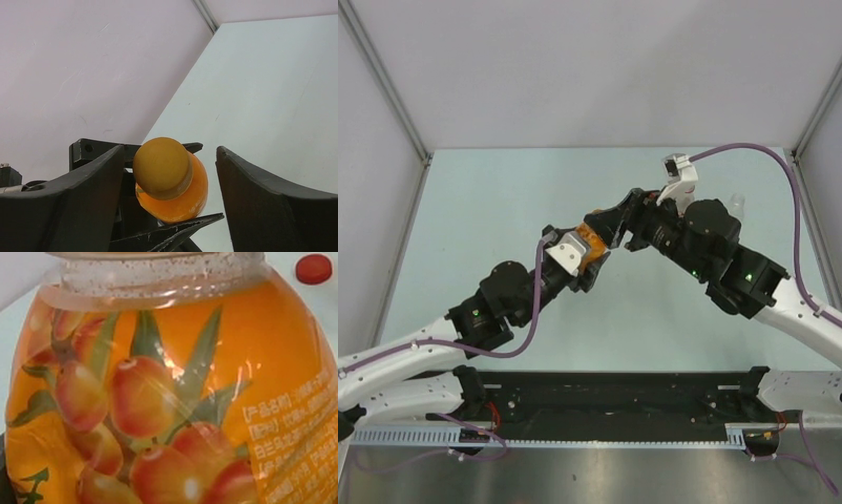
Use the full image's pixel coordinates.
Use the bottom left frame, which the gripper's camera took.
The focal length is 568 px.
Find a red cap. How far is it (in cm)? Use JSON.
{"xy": [312, 268], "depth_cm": 62.6}
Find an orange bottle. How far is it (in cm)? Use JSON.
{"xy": [180, 486], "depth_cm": 8.4}
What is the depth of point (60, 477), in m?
0.09
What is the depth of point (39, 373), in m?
0.09
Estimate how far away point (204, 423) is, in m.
0.08
